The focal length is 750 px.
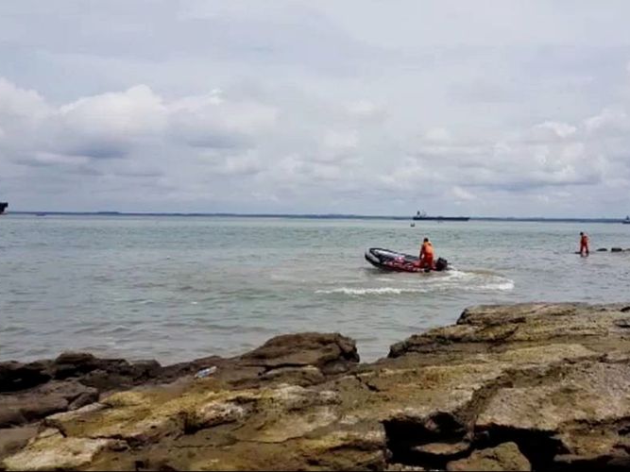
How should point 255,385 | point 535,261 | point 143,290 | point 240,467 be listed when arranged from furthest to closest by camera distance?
1. point 535,261
2. point 143,290
3. point 255,385
4. point 240,467

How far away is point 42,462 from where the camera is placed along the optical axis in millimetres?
5237

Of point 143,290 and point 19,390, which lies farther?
point 143,290

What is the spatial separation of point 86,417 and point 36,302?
17874 millimetres

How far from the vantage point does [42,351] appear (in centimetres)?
1481

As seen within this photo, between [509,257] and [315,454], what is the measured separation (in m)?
49.2

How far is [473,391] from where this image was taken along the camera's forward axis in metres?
6.24

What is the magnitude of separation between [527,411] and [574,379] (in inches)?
33.7

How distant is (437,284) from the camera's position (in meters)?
28.6

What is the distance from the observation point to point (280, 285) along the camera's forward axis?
2789 cm

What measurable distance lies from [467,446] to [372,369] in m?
2.26

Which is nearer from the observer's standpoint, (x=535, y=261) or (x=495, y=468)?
(x=495, y=468)

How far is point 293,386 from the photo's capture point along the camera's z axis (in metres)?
6.67

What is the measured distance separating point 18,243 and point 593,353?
65752 millimetres

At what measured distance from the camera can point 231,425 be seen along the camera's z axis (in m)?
5.76

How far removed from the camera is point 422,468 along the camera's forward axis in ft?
17.5

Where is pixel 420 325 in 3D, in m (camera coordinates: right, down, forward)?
(2.54, 2.14, 17.89)

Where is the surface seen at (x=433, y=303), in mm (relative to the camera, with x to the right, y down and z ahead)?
(3556, 2035, 22455)

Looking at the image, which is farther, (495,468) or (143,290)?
(143,290)

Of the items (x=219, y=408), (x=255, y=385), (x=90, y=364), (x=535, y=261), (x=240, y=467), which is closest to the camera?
(x=240, y=467)

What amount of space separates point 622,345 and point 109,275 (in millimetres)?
28145

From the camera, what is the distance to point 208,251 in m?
56.6

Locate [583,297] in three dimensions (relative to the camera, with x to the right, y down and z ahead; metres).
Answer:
(9.24, 2.13, 25.63)
